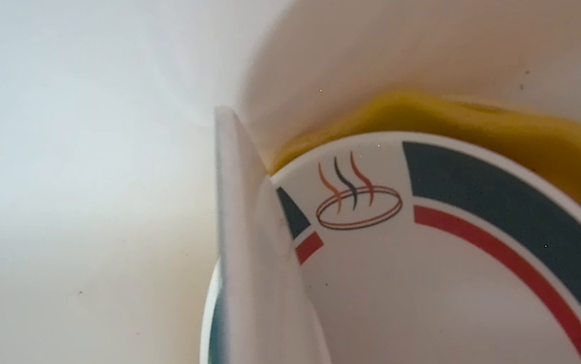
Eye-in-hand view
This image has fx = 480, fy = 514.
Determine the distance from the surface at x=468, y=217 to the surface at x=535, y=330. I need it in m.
0.032 meters
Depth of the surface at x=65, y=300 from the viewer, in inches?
7.4 inches
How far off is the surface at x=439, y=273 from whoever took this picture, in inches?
5.2 inches
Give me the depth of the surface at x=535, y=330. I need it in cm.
11.5 centimeters
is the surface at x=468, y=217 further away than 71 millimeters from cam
Yes
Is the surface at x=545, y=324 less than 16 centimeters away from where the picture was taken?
Yes
